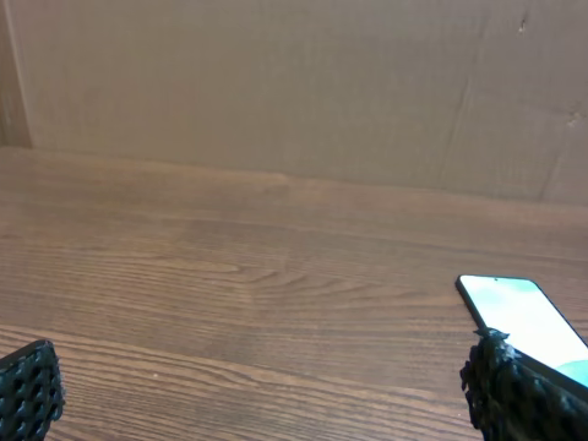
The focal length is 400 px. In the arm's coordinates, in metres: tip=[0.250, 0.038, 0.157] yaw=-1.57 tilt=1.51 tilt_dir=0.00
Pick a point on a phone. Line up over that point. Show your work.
Phone: pixel (511, 306)
Where the gripper would land: below the picture
Offset right in the picture: about 0.240 m
Offset up in the picture: about 0.205 m
Picture right, in the arm's axes = (cos(yaw), sin(yaw)) = (cos(-1.57), sin(-1.57)) = (0.001, -1.000)
Picture up, in the arm's axes = (-sin(yaw), cos(yaw)) = (1.000, 0.001)
Move = offset right * picture right + offset up * picture up = 0.240 * (0.001, -1.000) + 0.205 * (1.000, 0.001) = (0.205, -0.240) m
Goal = tip + move = (0.250, 0.038) + (0.205, -0.240) = (0.455, -0.202) m
Distance to move = sqrt(0.205^2 + (-0.240)^2) = 0.316 m
Lined up before the move (within 0.02 m)? 0.316 >= 0.02, so no
